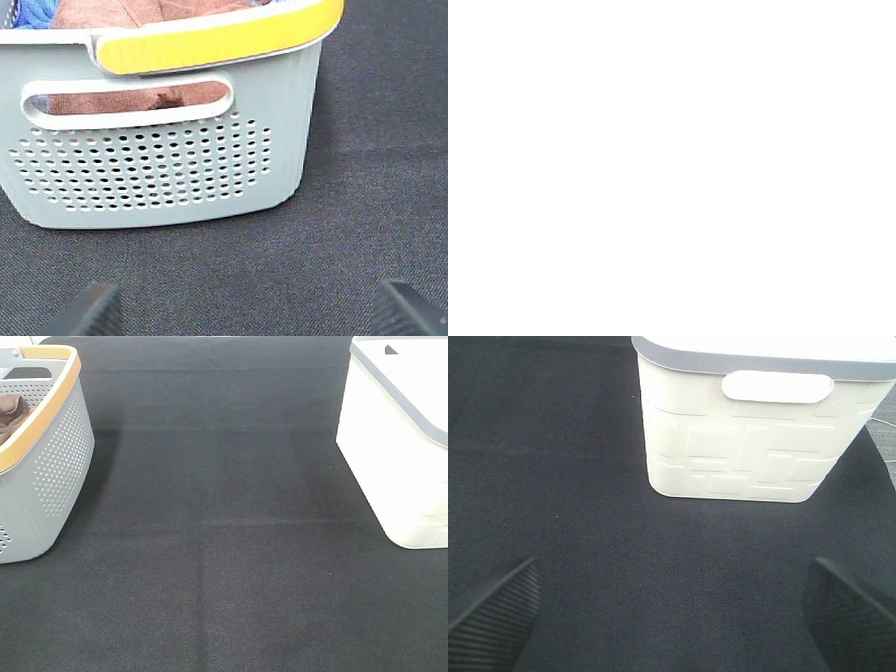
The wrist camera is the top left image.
1. Does the grey perforated basket located at [157, 162] lie farther from the camera than the point at [170, 233]? Write 1 for yes and 0 for no.
0
2. Report the point-to-point distance between the blue cloth located at [34, 8] and the point at [189, 107]. Use m.
roughly 0.253 m
3. How far back from the lens is the blue cloth located at [34, 8] (m)?
roughly 0.513 m
4. I'd like to know how much farther the point at [293, 61] is than the point at [76, 40] from where the camera is. Use m.
roughly 0.043 m
5. Estimate the camera's range to the point at [76, 177]. Use m.
roughly 0.379 m
6. What's the camera-distance offset of the point at [178, 197] beyond the point at [189, 107] (m)?
roughly 0.067 m
